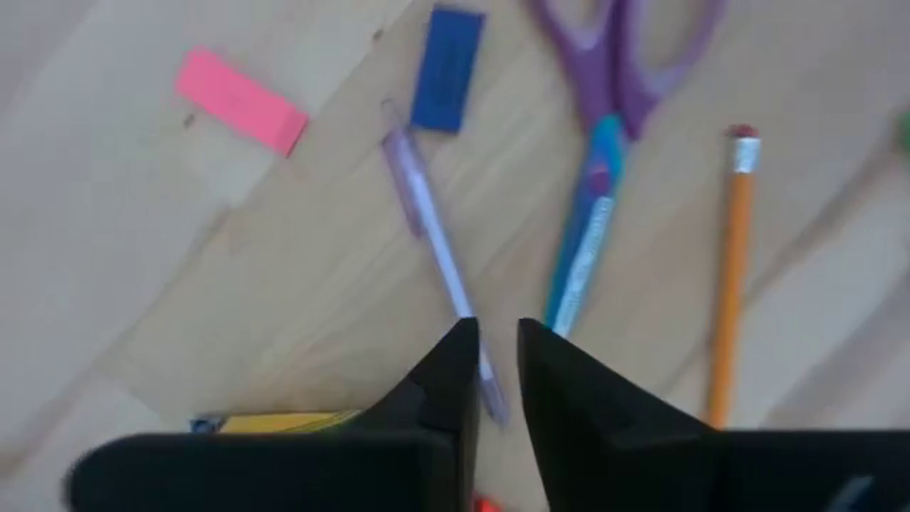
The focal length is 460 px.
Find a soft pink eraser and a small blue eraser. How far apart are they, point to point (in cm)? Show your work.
Soft pink eraser: at (253, 111), depth: about 18.1 cm
Small blue eraser: at (457, 26), depth: about 17.9 cm
Offset in the image plane: about 8.7 cm
Depth offset = 18.1 - 17.9 = 0.2 cm
Total distance = sqrt(offset in the image plane^2 + depth offset^2) = sqrt(8.7^2 + 0.2^2) = 8.7 cm
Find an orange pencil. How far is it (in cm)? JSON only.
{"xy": [744, 132], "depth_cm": 19.2}
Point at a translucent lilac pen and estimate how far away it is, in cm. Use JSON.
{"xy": [400, 144], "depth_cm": 18.9}
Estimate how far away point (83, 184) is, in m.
0.188
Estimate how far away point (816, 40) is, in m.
0.189
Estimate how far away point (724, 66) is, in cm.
18.9
